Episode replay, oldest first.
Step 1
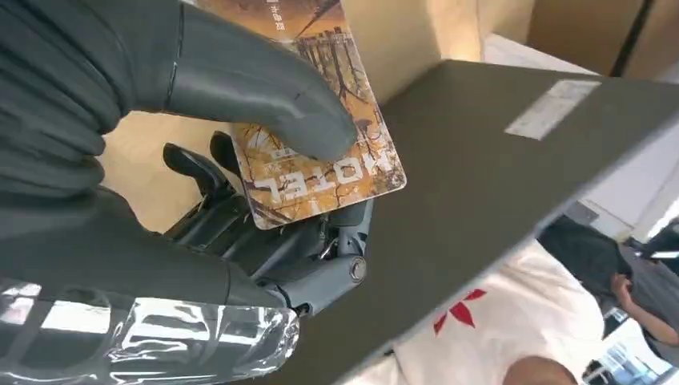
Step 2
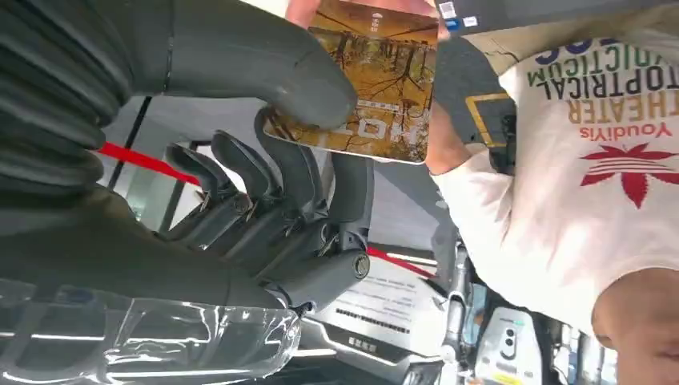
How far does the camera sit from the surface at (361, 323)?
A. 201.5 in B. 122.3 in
A.
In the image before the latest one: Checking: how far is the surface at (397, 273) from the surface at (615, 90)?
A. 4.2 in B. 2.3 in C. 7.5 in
C.
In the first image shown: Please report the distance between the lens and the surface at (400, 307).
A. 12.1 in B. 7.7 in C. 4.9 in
B.
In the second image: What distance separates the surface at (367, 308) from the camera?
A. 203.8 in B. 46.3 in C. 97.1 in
A.
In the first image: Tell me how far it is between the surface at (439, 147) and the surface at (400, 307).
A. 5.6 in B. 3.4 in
A.
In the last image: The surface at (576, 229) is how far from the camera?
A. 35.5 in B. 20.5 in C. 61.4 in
B.
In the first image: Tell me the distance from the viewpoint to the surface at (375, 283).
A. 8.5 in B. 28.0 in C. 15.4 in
A.
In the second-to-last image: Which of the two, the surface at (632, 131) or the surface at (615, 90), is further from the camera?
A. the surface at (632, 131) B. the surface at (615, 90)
B.
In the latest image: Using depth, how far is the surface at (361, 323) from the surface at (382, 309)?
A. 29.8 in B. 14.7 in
B.
